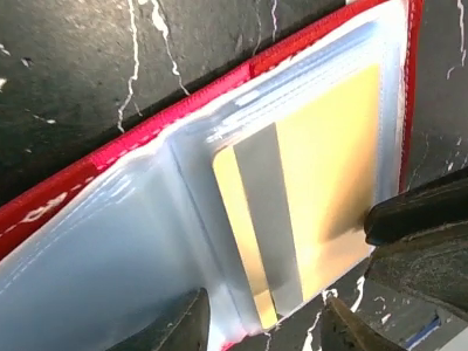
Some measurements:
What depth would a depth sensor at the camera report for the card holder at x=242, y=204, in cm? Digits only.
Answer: 12.7
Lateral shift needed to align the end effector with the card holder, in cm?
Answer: left 0.5
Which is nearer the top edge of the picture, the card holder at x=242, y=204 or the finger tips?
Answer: the card holder at x=242, y=204
